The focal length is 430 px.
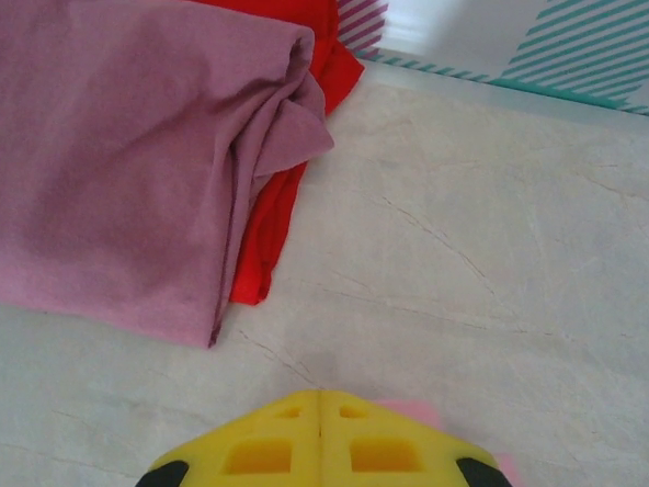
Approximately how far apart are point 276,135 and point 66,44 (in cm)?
13.2

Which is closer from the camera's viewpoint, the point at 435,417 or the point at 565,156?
the point at 435,417

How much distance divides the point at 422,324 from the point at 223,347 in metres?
0.11

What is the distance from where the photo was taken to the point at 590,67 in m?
0.28

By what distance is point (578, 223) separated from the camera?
10.40 inches

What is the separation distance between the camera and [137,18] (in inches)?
9.33

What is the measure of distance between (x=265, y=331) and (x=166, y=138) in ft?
0.38

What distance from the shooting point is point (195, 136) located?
0.22 m

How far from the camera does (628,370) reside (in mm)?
239

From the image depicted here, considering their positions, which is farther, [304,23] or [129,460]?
[304,23]

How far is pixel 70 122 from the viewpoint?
0.22 meters

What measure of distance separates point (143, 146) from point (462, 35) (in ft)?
0.68

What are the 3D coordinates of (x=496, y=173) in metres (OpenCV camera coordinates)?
(0.108, -0.044, 0.272)

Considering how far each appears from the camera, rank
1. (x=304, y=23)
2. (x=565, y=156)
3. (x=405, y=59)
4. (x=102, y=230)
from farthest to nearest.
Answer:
(x=405, y=59), (x=565, y=156), (x=304, y=23), (x=102, y=230)

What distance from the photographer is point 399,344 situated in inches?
9.44

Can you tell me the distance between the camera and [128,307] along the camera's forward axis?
0.685 feet

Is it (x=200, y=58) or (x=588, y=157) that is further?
(x=588, y=157)

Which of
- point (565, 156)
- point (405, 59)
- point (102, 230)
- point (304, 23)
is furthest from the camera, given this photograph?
point (405, 59)

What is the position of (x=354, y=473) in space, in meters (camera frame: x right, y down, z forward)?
(0.004, 0.033, 0.062)

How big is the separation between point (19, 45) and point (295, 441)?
11.09 inches

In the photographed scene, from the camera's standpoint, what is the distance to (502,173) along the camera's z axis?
27.2 centimetres

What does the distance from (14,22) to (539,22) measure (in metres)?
0.31

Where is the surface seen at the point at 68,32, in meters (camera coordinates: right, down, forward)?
(-0.145, -0.120, 0.241)
